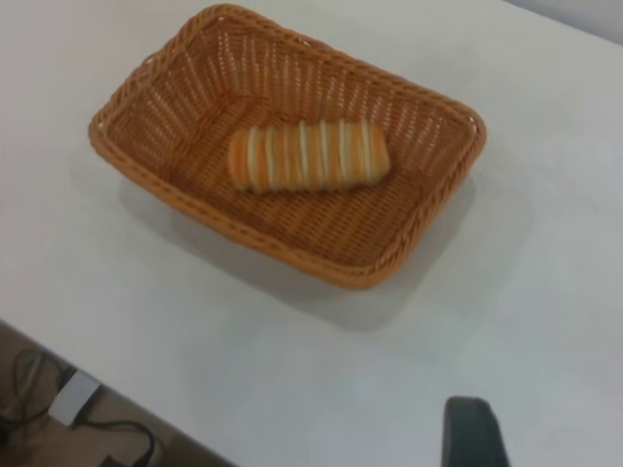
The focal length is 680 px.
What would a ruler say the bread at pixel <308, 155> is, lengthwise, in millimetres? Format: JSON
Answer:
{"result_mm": 142}
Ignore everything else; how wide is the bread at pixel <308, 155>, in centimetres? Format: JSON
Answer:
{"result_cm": 6.0}
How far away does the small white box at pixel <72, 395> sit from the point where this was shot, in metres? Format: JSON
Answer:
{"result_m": 1.463}
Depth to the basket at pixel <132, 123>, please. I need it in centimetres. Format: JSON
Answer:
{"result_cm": 59.9}
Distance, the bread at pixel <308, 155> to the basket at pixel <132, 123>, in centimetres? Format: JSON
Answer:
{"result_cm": 15.6}
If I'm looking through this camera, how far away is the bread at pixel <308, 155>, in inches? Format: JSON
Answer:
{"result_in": 23.6}
